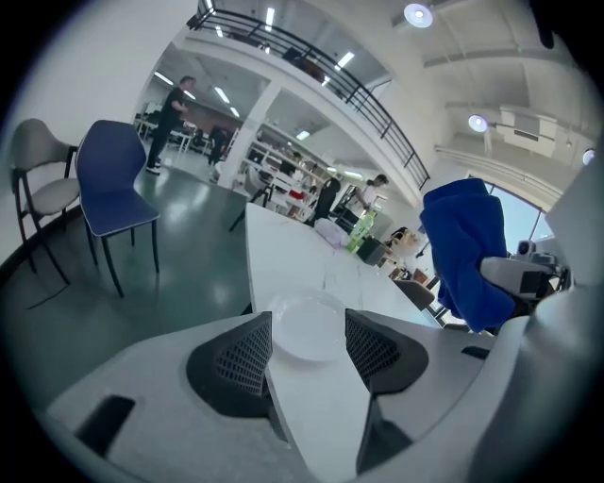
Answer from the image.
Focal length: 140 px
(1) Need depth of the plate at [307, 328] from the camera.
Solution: 0.19 metres
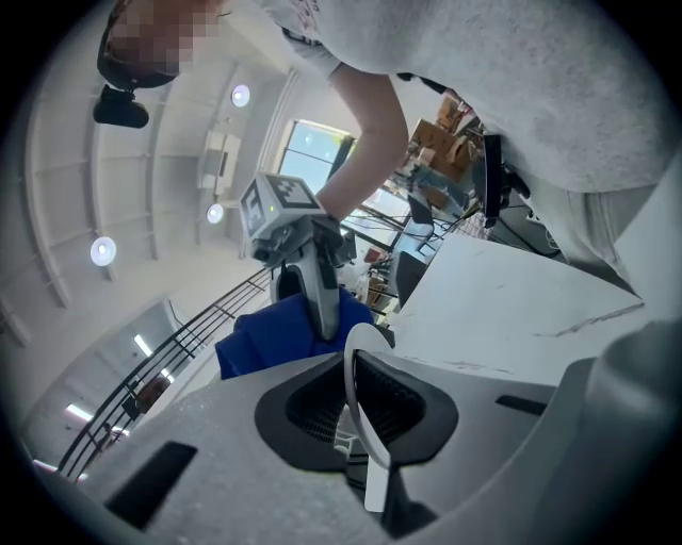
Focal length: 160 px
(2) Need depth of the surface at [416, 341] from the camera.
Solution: 0.53 metres
